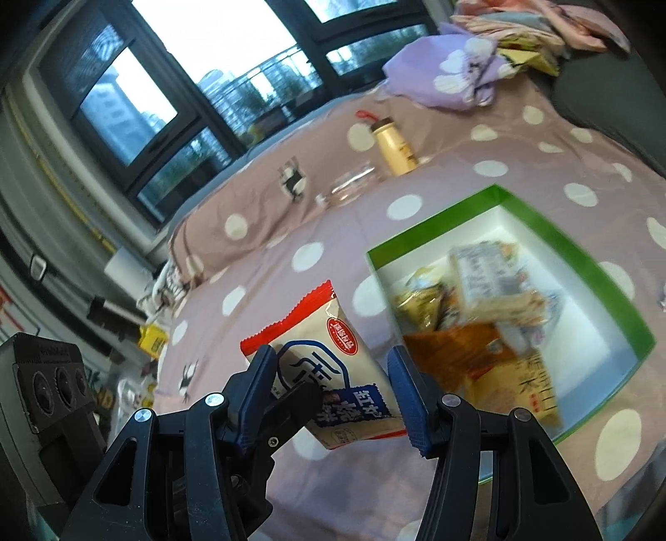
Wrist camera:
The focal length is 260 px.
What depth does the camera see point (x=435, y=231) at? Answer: 29.4 cm.
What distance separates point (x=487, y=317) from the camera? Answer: 17.4 cm.
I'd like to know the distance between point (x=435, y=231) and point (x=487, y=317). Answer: 15.2 cm.
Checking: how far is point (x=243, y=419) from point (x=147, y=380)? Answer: 104.5 cm.
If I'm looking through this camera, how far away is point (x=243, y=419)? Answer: 7.0 cm.
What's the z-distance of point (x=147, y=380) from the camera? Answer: 77.3 cm.
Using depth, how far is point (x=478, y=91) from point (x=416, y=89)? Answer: 15.0 cm.
